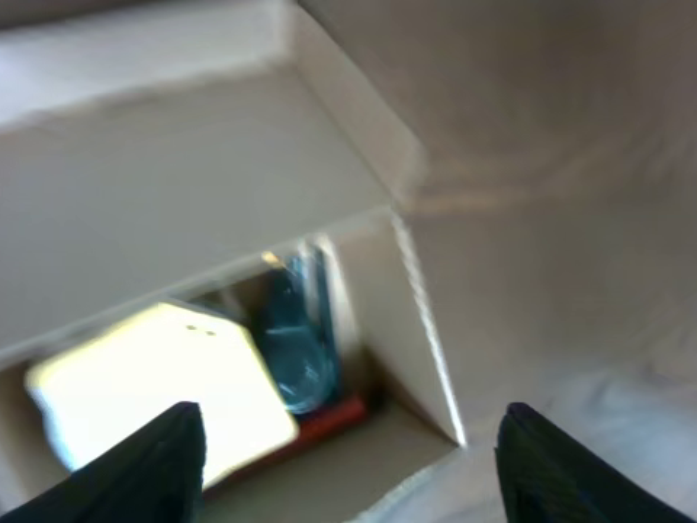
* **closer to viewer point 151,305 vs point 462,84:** point 151,305
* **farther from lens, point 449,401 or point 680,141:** point 680,141
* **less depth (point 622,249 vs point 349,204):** point 349,204
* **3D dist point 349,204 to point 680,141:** 40.4 cm
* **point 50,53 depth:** 22.8 cm
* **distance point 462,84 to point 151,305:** 27.6 cm
